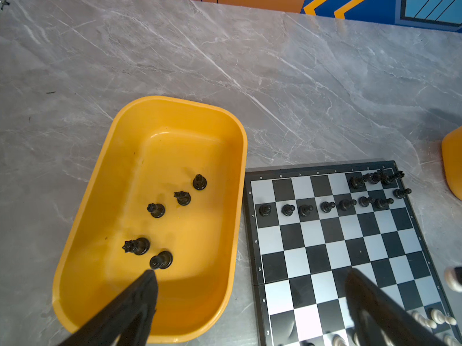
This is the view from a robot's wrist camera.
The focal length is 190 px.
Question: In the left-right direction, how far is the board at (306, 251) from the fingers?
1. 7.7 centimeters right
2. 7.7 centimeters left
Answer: 1.

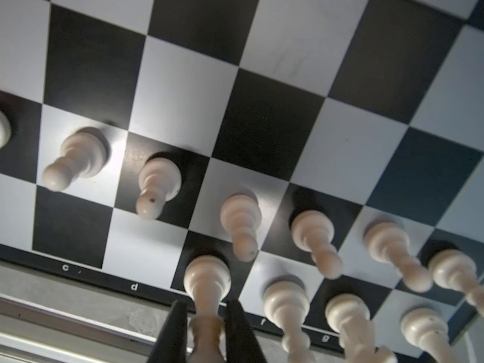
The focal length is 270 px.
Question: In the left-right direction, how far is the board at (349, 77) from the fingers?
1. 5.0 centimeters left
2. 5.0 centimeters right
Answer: 2.

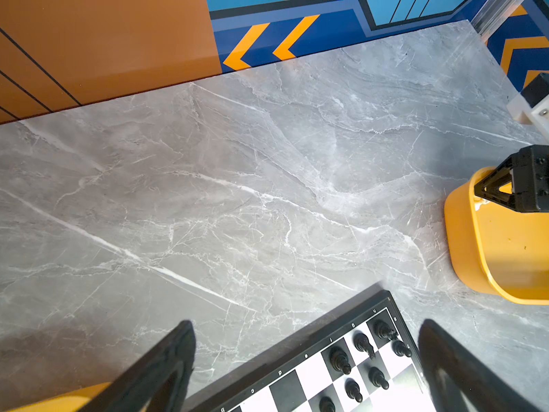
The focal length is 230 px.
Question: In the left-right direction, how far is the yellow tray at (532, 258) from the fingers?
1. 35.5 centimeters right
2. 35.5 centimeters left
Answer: 1.

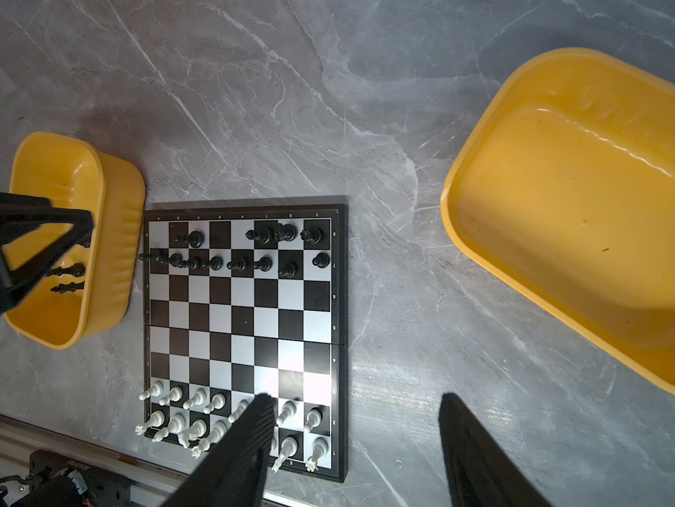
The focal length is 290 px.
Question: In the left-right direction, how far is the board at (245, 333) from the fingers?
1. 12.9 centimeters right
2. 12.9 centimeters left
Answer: 2.

